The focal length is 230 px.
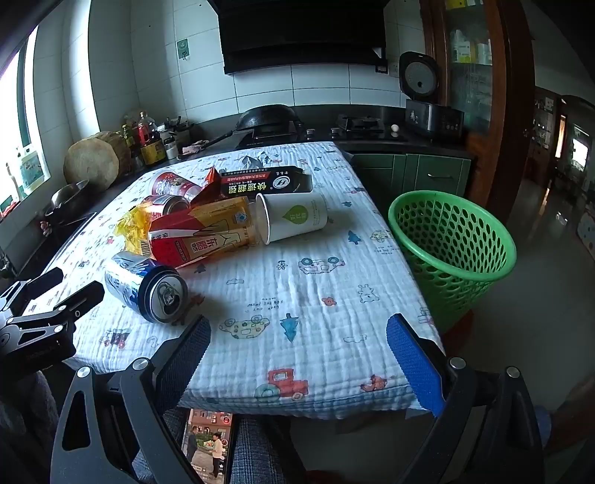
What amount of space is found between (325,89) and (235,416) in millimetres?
1442

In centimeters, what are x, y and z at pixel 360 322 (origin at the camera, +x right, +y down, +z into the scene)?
(6.1, 6.6, 20.7)

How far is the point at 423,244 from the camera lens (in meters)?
0.506

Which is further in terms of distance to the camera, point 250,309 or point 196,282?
point 196,282

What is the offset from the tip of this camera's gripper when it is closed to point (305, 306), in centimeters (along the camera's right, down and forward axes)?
(0.8, 1.7, 10.0)

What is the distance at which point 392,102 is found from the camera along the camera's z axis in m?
1.089

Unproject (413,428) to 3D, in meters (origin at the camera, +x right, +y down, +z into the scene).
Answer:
(0.466, 0.698, 0.625)

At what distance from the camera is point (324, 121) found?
1167mm

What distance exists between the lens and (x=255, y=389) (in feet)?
0.544

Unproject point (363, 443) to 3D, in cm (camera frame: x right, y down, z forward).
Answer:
(25.7, 72.2, 62.3)

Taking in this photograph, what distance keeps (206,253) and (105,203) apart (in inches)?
28.44

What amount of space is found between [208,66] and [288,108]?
58.6 centimetres

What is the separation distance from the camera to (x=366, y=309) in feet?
0.715

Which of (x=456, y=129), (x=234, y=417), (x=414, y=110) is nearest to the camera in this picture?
(x=234, y=417)

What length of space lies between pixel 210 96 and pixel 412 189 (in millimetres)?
1207

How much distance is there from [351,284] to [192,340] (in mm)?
189

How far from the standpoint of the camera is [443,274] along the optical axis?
29.3cm

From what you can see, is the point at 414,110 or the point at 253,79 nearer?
the point at 414,110

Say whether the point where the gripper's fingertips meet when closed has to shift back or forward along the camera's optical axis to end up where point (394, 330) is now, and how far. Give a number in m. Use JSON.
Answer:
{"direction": "back", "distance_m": 0.028}

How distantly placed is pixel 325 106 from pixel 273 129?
420mm

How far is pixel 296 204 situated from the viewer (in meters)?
0.281

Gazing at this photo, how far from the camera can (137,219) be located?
0.255m

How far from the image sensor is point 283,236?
0.291 metres

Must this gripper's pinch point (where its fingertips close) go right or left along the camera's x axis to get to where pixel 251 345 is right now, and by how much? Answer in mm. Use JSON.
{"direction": "left", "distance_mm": 43}

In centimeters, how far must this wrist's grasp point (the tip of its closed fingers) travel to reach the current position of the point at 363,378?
9.3

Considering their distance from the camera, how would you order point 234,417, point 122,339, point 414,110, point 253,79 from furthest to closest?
1. point 253,79
2. point 414,110
3. point 234,417
4. point 122,339

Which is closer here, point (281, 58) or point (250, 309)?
point (250, 309)
